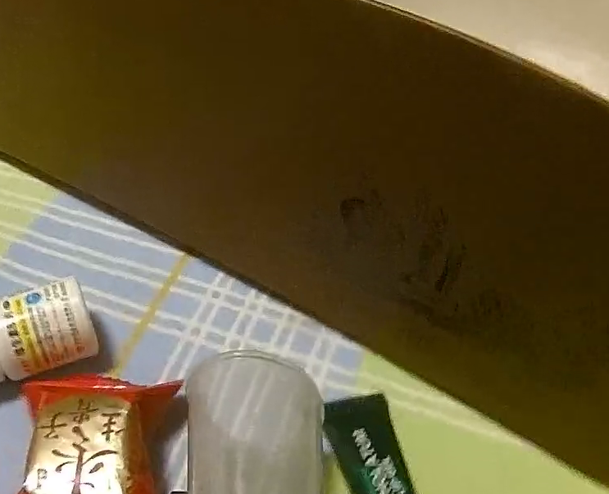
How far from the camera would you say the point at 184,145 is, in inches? Approx. 7.6 in.
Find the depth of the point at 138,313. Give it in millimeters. Approx. 212 mm.
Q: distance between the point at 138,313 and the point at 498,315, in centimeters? Approx. 12.3 cm.
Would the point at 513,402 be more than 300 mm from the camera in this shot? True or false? False.
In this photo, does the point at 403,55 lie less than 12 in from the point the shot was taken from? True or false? True.
